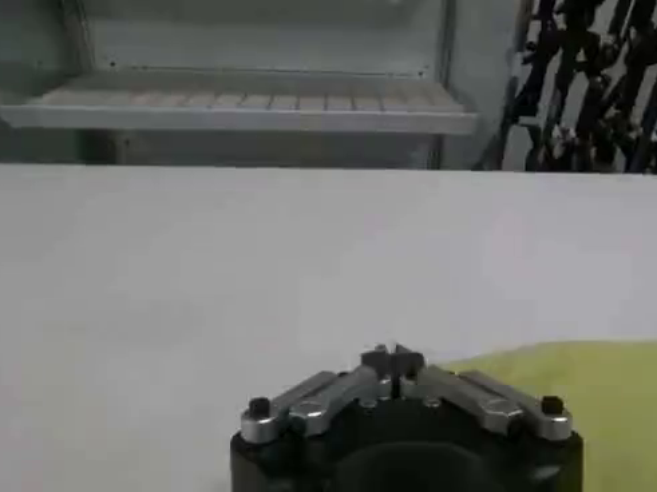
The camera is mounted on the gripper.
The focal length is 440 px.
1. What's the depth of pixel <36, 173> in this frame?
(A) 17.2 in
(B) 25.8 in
(A) 17.2 in
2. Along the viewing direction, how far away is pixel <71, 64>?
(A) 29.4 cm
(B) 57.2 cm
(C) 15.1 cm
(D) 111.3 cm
(D) 111.3 cm
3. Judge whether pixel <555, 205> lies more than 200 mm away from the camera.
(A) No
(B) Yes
(B) Yes
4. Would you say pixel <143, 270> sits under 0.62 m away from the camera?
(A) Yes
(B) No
(A) Yes
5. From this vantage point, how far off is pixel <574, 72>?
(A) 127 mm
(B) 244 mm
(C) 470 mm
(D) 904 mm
(D) 904 mm
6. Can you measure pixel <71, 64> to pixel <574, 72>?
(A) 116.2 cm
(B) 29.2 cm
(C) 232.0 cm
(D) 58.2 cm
(A) 116.2 cm
